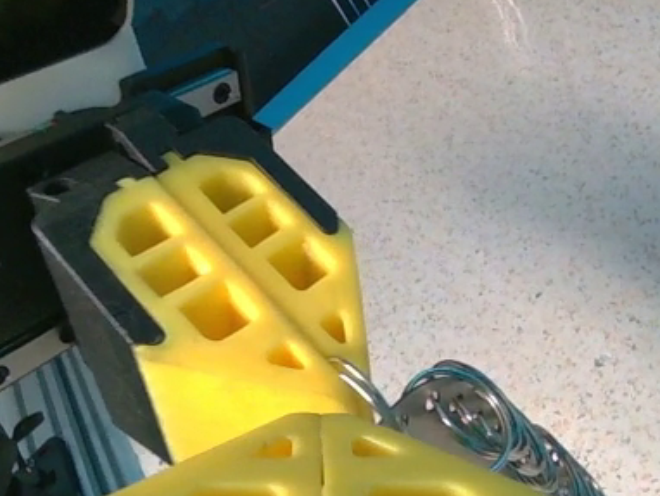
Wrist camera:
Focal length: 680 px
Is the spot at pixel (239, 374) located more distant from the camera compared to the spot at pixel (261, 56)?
No.
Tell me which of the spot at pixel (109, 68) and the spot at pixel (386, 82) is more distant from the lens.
The spot at pixel (386, 82).
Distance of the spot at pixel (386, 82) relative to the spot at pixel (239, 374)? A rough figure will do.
0.63 meters.
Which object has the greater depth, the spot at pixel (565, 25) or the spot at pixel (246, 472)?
The spot at pixel (565, 25).
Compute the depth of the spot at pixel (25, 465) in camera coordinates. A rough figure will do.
0.58 meters.
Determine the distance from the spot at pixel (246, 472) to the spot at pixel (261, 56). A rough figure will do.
0.77 meters.
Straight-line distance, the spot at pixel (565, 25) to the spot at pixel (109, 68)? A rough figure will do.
0.56 meters.
